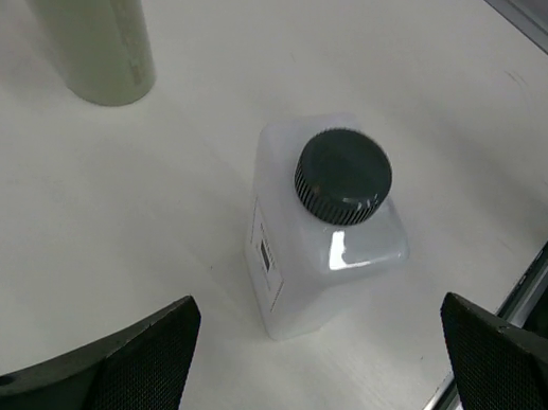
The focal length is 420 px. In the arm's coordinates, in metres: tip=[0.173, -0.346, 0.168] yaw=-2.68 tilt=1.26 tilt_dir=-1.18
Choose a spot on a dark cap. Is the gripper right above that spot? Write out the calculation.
Dark cap: pixel (342, 178)
Spot straight below the gripper: (272, 362)
Gap right in the image ≈ 0.006 m
Gap up in the image ≈ 0.044 m
Image right, in the arm's axes = (cos(yaw), sin(yaw)) = (cos(-2.68), sin(-2.68)) = (-0.895, -0.445)
Image up, in the arm's axes = (-sin(yaw), cos(yaw)) = (0.445, -0.895)
Move = gap right × image right + gap up × image up = 0.006 × (-0.895, -0.445) + 0.044 × (0.445, -0.895) = (0.014, -0.042) m
Target = tip + move = (0.173, -0.346) + (0.014, -0.042) = (0.187, -0.388) m
Length of the move = √(0.014² + (-0.042)²) = 0.044 m
Lined up (within 0.02 m)? 0.044 ≥ 0.02, so no
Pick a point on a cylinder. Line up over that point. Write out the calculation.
Cylinder: pixel (98, 35)
Spot straight below the gripper: (272, 362)
Gap right in the image ≈ -0.131 m
Gap up in the image ≈ 0.197 m
Image right, in the arm's axes = (cos(yaw), sin(yaw)) = (cos(-2.68), sin(-2.68)) = (-0.895, -0.445)
Image up, in the arm's axes = (-sin(yaw), cos(yaw)) = (0.445, -0.895)
Move = gap right × image right + gap up × image up = -0.131 × (-0.895, -0.445) + 0.197 × (0.445, -0.895) = (0.205, -0.118) m
Target = tip + move = (0.173, -0.346) + (0.205, -0.118) = (0.378, -0.464) m
Length of the move = √(0.205² + (-0.118)²) = 0.237 m
Lined up before moving (within 0.02 m)? 0.237 ≥ 0.02, so no
